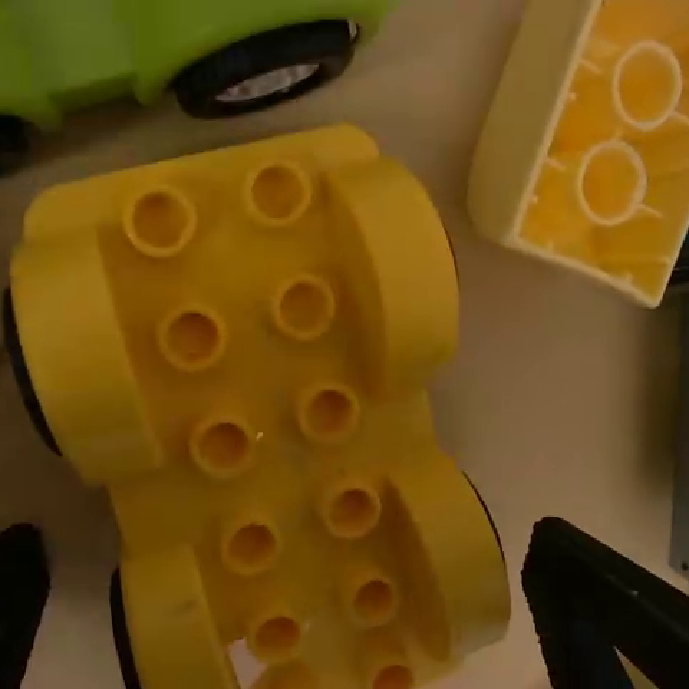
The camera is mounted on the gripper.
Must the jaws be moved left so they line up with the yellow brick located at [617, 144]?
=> No.
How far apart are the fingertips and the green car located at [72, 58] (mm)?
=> 80 millimeters.
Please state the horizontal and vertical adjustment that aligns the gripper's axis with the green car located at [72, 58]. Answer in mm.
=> Left: 27 millimeters, up: 75 millimeters.
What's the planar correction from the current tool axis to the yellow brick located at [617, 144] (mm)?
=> Right: 55 millimeters, up: 63 millimeters.
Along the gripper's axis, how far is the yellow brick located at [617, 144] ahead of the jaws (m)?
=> 0.028 meters.
